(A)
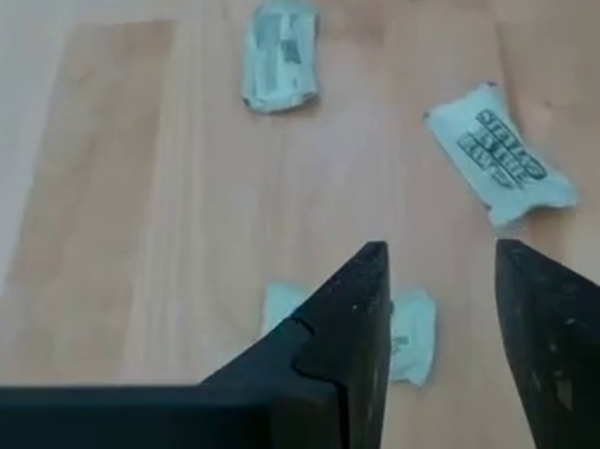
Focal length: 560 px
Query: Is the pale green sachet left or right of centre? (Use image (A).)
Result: right
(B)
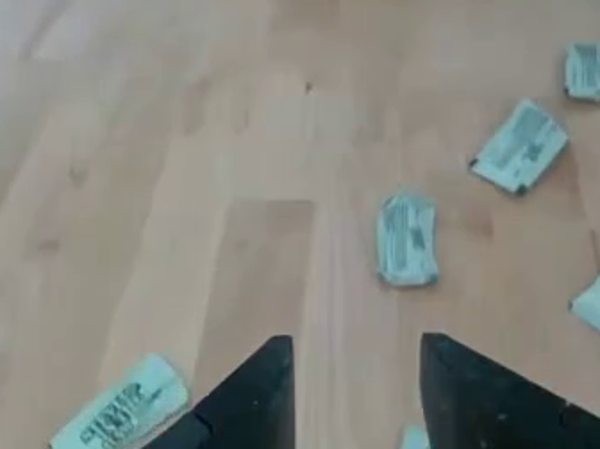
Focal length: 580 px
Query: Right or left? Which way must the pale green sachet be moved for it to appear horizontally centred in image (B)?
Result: right
